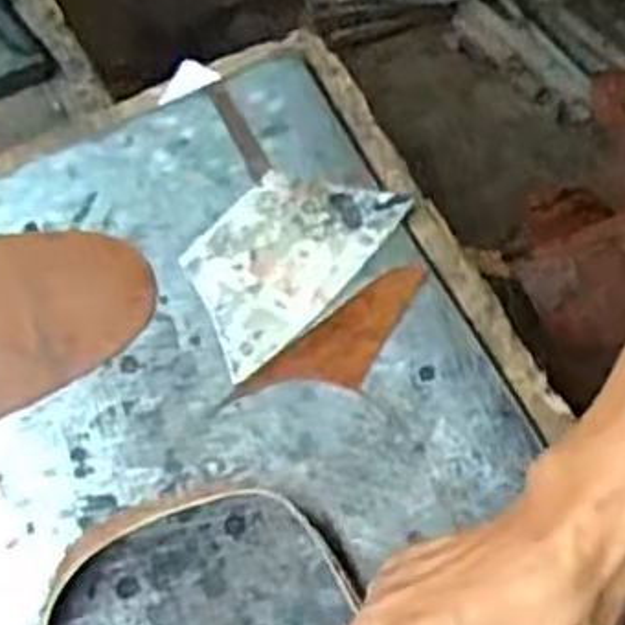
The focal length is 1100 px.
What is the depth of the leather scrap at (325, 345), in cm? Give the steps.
Edge pixels: (247, 393), (412, 263)
True span ≈ 9.7 cm
Apparent span = √((412 - 247)² + (393 - 263)²) = 210 px
Depth = focal length × true span / apparent span = 1100 × 9.7 / 210 = 50.8 cm
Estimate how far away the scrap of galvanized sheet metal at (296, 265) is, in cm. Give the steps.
Edge pixels: (223, 360), (412, 200)
True span ≈ 11.9 cm
Apparent span = √((412 - 223)² + (360 - 200)²) = 248 px
Depth = focal length × true span / apparent span = 1100 × 11.9 / 248 = 52.8 cm
